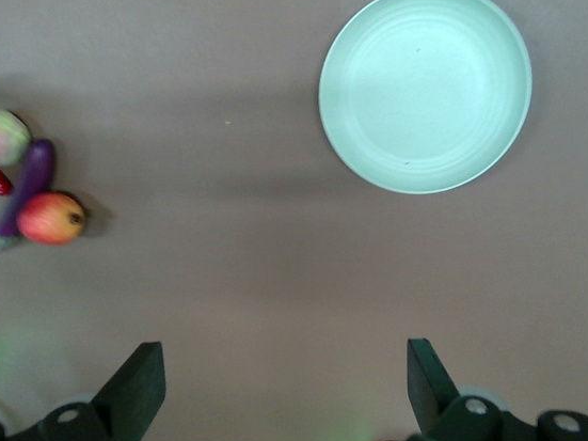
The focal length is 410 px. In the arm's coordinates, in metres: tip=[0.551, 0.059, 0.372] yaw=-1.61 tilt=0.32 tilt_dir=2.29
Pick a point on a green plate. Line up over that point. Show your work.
Green plate: at (425, 78)
Spot straight below the gripper: (370, 150)
Error right in the picture ~ 0.058 m
Error up in the picture ~ 0.084 m
Picture right, in the arm's axes = (cos(yaw), sin(yaw)) = (cos(-1.61), sin(-1.61)) = (-0.039, -0.999)
Picture up, in the arm's axes = (-sin(yaw), cos(yaw)) = (0.999, -0.039)
Move = error right * picture right + error up * picture up = 0.058 * (-0.039, -0.999) + 0.084 * (0.999, -0.039) = (0.082, -0.061) m
Target = tip + move = (0.551, 0.059) + (0.082, -0.061) = (0.633, -0.002) m
Length of the move = sqrt(0.082**2 + (-0.061)**2) = 0.102 m
Lined up before the move (within 0.02 m)? 0.102 >= 0.02, so no
